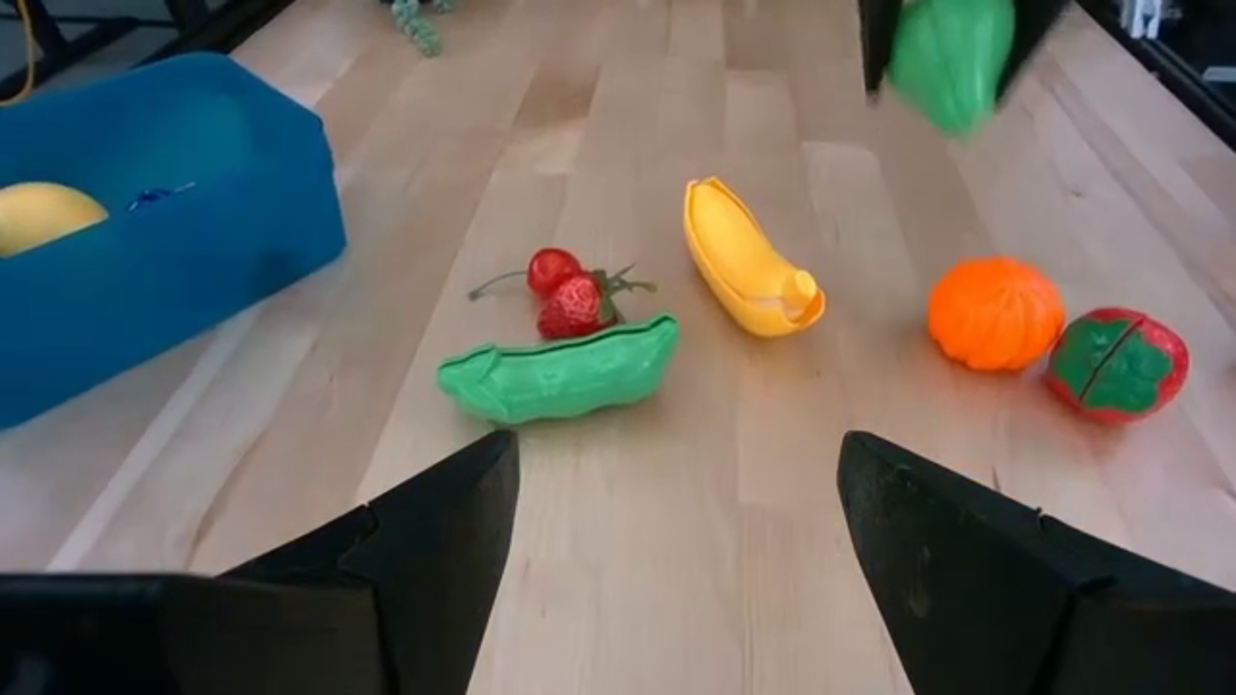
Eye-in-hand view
Getting the yellow banana to the strawberry located at 562,296 means moving it which way on screen, right or left?
Left
Assess: is the yellow banana too wide for a finger spread of 0.02m?
Yes
